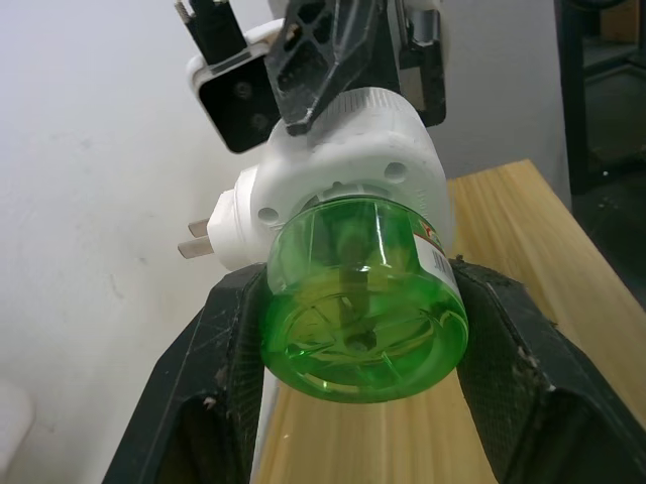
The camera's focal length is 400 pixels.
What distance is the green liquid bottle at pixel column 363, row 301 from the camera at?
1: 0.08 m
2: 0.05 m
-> 1
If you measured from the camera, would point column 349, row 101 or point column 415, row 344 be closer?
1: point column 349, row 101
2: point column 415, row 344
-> 2
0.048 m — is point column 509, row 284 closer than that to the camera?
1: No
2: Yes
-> 1
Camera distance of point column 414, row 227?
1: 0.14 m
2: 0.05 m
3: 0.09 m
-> 3
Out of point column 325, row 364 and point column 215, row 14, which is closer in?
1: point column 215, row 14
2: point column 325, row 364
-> 2
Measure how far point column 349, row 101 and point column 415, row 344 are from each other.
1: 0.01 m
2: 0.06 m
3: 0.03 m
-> 2
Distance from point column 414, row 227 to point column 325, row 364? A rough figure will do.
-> 0.03 m.
